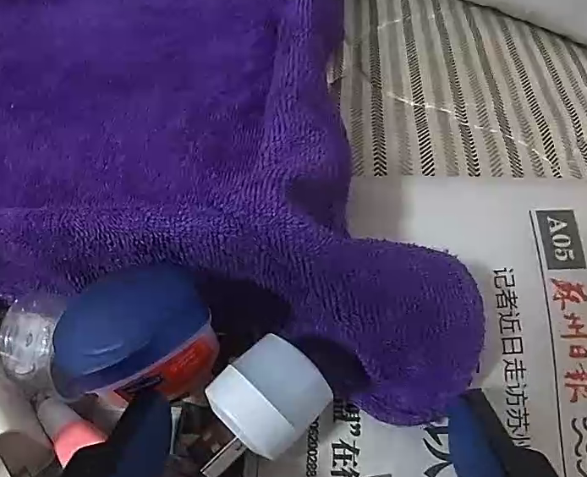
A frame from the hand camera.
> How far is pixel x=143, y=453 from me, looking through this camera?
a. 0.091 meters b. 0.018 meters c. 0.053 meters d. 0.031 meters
a
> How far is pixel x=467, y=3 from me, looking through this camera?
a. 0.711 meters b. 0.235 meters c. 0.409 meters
b
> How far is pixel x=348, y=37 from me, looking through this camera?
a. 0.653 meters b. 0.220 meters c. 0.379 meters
b
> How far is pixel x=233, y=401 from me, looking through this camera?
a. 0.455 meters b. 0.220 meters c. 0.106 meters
c
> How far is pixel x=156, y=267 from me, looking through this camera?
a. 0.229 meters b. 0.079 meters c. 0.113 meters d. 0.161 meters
c
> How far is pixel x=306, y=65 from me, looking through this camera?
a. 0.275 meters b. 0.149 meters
b
